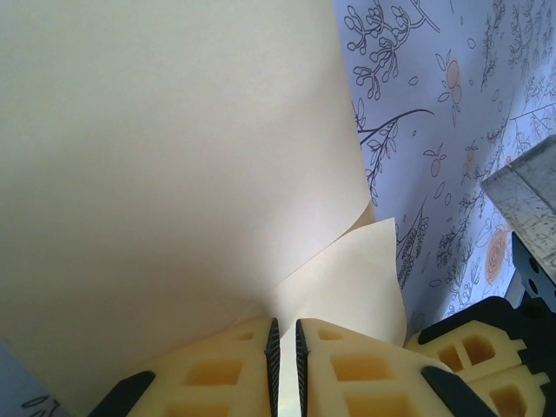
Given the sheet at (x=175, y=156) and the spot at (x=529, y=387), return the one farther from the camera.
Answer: spot at (x=529, y=387)
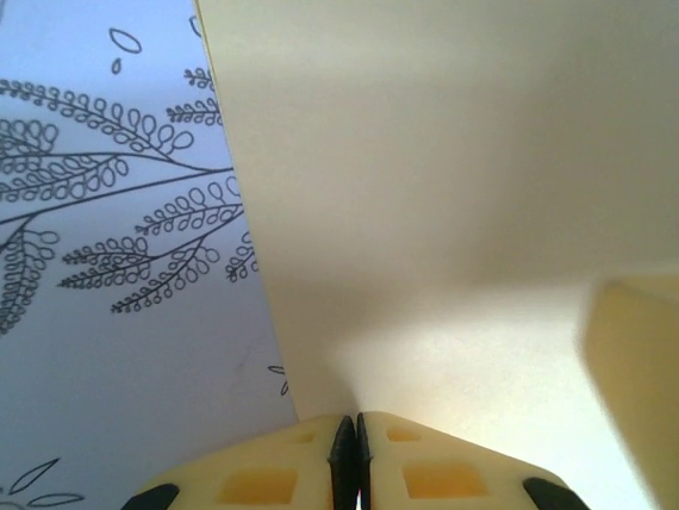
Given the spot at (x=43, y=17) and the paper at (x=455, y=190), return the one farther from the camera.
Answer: paper at (x=455, y=190)
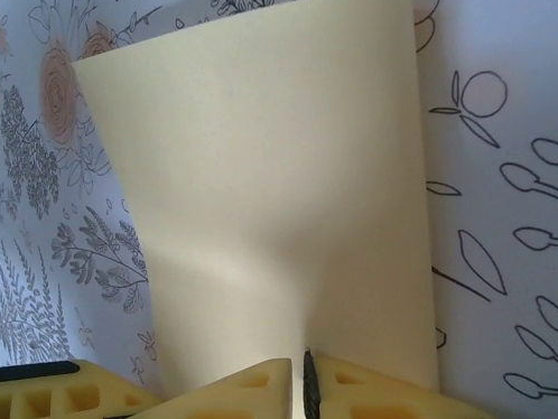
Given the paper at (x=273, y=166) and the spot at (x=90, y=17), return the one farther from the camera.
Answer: spot at (x=90, y=17)
